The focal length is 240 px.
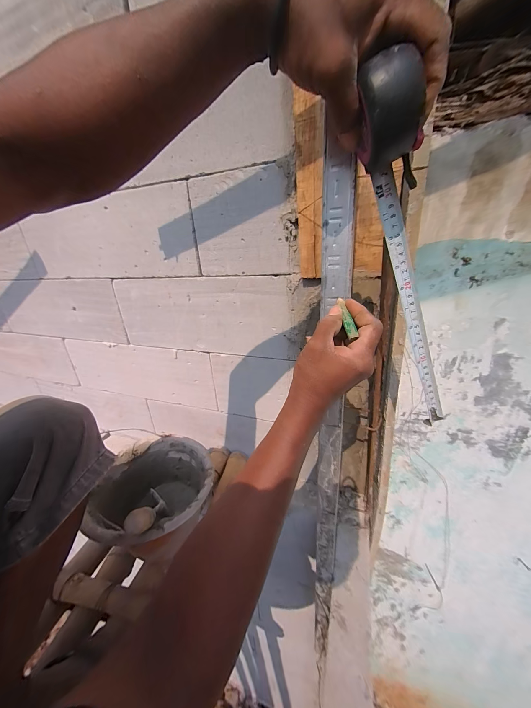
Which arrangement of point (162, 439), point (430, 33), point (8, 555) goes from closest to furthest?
point (430, 33) → point (8, 555) → point (162, 439)

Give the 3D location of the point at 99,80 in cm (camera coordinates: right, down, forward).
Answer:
(-11.9, -19.6, 17.5)

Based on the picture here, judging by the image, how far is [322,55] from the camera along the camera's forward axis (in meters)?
0.161

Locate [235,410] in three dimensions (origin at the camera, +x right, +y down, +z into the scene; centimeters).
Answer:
(-8.9, 17.2, 74.2)

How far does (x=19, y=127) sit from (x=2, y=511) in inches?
14.69

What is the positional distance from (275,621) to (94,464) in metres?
1.182

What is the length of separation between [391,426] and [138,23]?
0.587 meters

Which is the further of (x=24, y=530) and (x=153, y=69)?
(x=24, y=530)

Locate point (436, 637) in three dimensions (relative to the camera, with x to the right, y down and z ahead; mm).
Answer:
(710, 1179, 1019)

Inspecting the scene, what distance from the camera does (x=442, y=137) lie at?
0.423 metres

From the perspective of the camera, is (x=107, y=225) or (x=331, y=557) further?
(x=107, y=225)

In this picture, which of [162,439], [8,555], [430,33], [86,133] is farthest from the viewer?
[162,439]

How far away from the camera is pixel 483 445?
0.611m

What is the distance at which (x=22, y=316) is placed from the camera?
36.18 inches

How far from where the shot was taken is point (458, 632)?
95.8 cm

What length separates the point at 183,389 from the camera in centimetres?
78.3

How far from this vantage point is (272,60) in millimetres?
194

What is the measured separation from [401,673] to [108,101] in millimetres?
2137

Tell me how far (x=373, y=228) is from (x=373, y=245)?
0.026 metres

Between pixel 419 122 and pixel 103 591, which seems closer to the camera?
pixel 419 122

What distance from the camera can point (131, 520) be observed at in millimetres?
363

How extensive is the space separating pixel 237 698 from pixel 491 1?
3.218 meters

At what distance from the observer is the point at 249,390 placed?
0.687m
